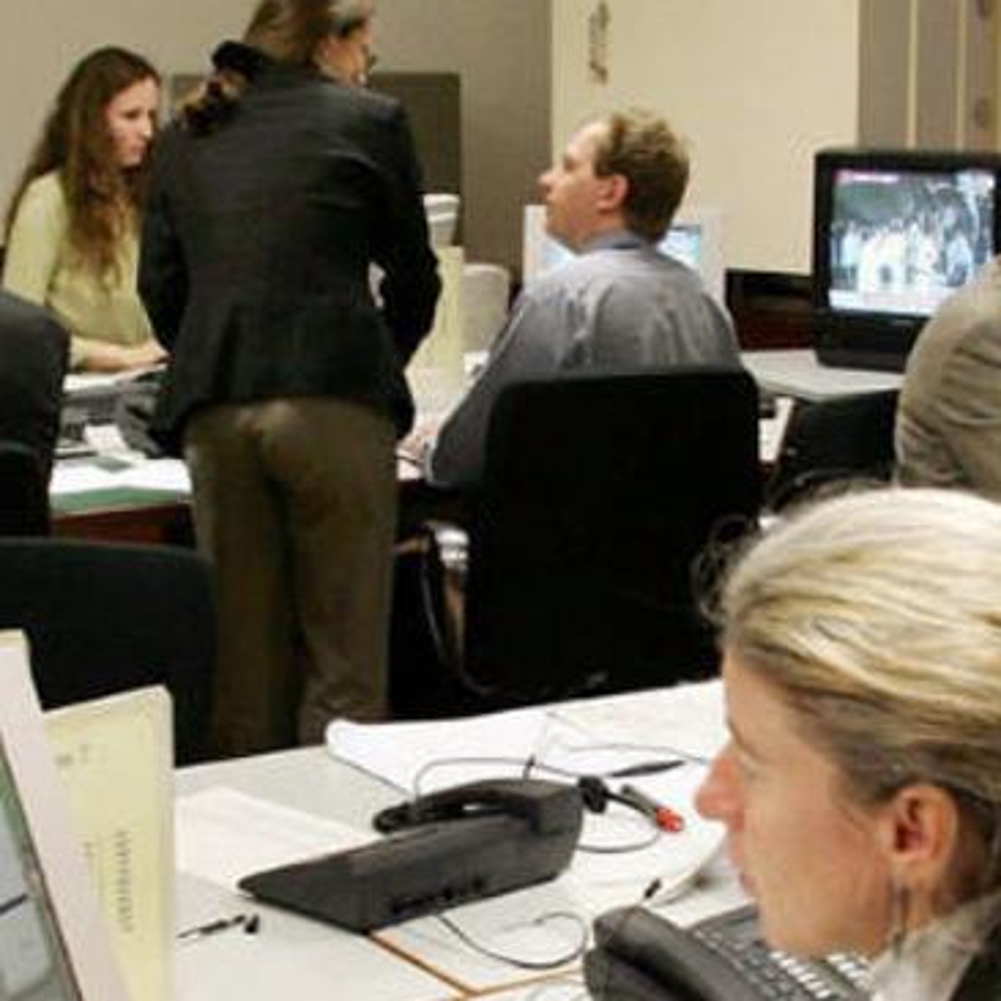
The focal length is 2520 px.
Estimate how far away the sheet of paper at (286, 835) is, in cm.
262.7
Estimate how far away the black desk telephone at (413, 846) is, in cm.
243.6
